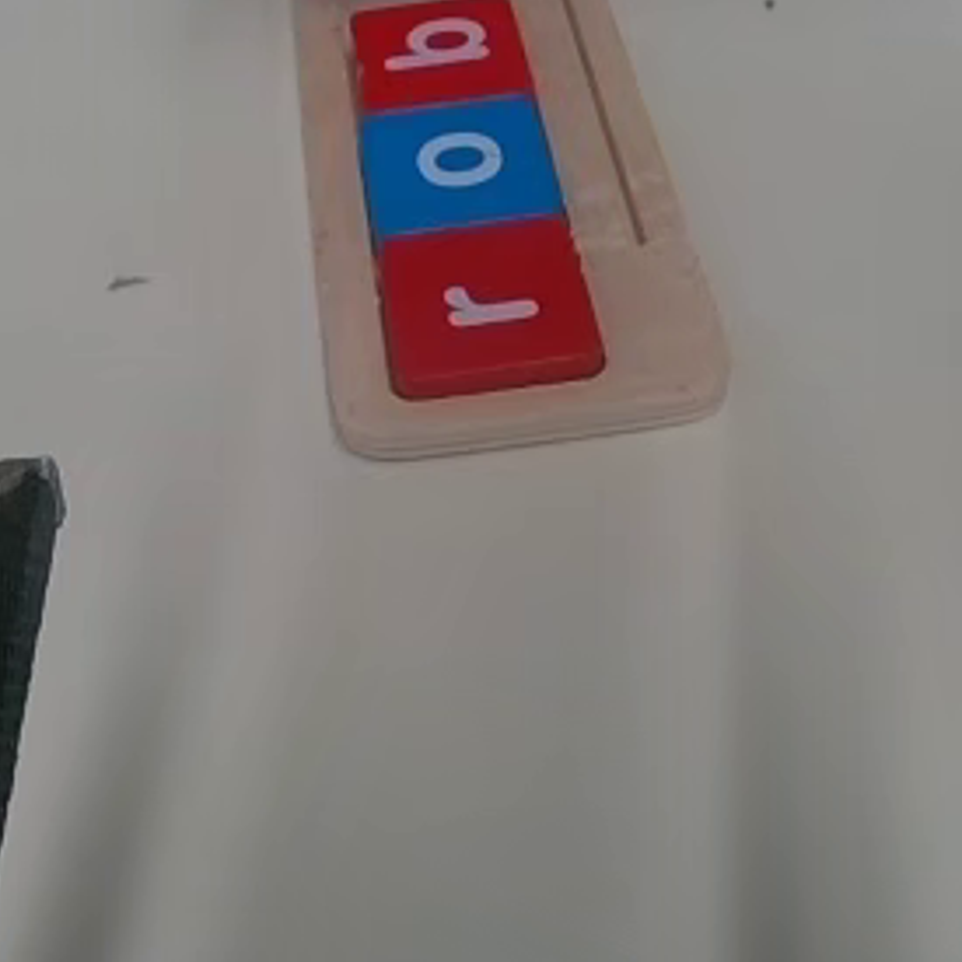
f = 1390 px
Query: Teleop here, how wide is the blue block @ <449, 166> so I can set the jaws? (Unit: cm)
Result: About 3.0 centimeters.
